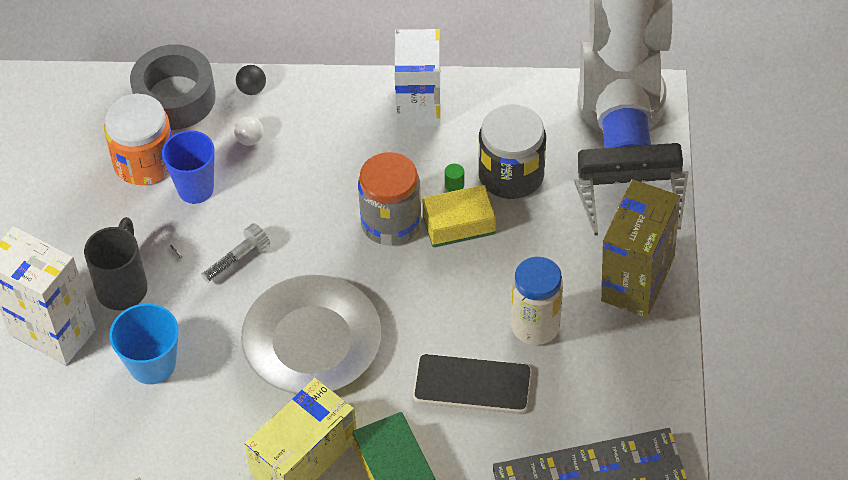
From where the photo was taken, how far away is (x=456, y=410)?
7.897 feet

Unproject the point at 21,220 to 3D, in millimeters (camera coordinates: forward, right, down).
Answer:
(2581, -539, -26)

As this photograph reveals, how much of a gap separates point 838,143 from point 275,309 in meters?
1.330

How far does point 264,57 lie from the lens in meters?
3.538

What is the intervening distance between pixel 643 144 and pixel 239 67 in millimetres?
609

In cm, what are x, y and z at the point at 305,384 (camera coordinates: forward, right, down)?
(241.7, -14.9, 18.1)

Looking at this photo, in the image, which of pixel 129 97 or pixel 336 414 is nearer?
pixel 336 414

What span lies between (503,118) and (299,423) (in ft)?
1.664

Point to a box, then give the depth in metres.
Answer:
[639,247], 2.330 metres

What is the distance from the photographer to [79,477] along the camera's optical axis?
2.364 metres

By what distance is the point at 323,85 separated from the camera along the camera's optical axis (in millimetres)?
2700

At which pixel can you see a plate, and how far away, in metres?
[311, 333], 2.469 metres

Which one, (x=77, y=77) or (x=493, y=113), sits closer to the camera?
(x=493, y=113)

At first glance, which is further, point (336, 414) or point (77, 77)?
point (77, 77)

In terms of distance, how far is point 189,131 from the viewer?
2.551 m

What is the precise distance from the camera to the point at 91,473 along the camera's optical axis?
2367 mm

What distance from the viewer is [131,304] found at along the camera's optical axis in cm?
249.4

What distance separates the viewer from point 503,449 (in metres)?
2.375

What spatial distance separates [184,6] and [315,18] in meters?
0.249
